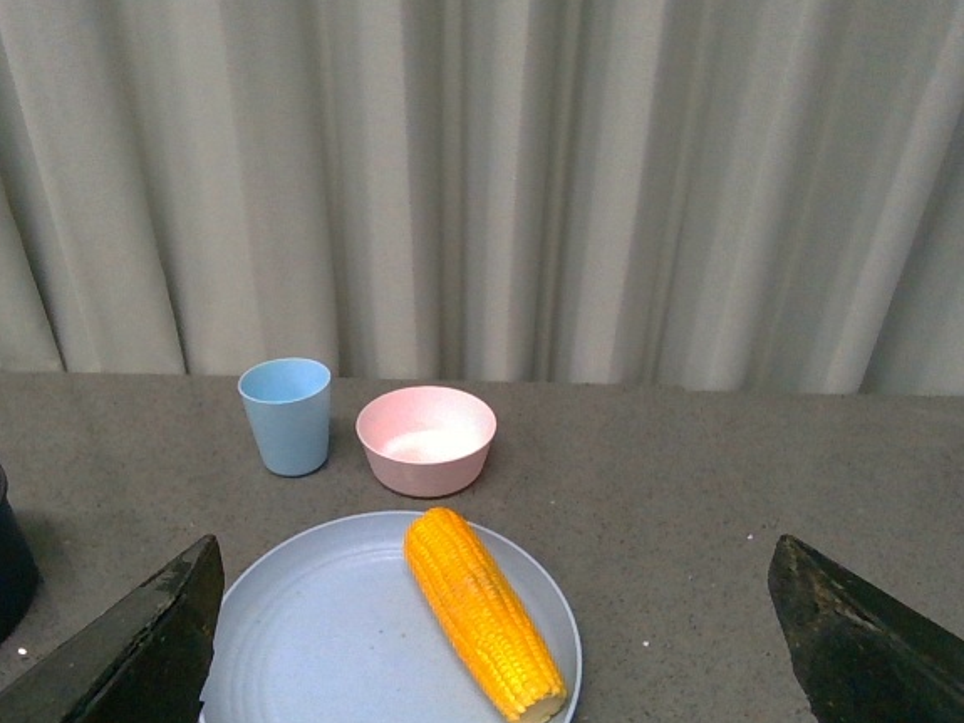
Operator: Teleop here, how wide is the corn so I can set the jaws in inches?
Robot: About 1.9 inches.
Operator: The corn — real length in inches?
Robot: About 5.9 inches.
